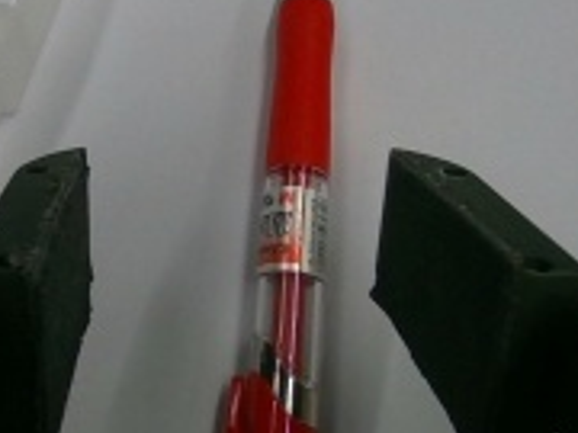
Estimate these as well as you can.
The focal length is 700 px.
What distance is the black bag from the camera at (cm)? I'd need a view that shows the black bag, and this one doesn't.
